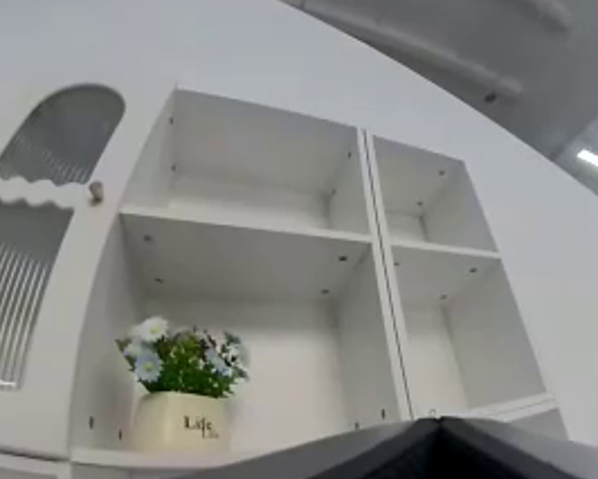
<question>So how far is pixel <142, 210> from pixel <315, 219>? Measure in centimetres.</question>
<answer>44.7</answer>
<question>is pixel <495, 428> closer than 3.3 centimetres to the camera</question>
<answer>nope</answer>
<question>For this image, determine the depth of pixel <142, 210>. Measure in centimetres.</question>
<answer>51.3</answer>
